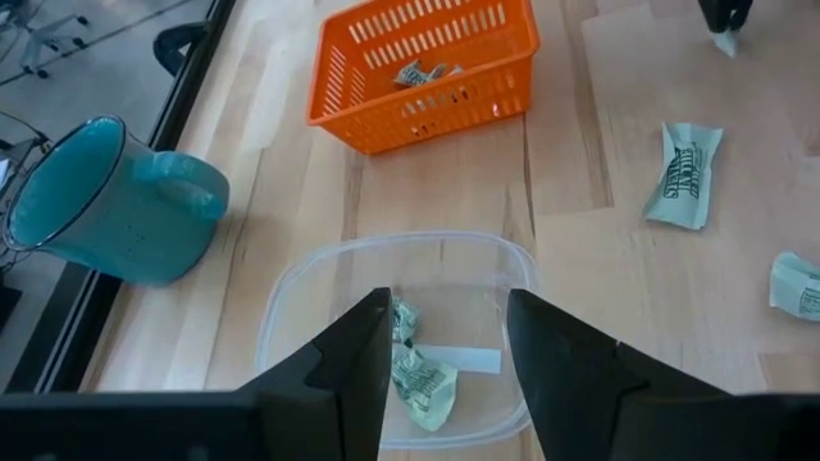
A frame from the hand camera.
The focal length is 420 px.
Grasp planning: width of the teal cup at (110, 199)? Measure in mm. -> 94 millimeters
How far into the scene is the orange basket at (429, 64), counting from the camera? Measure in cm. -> 33.4 centimeters
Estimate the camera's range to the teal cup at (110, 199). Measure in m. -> 0.270 meters
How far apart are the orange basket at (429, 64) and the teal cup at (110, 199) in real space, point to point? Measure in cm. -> 24.9 centimeters
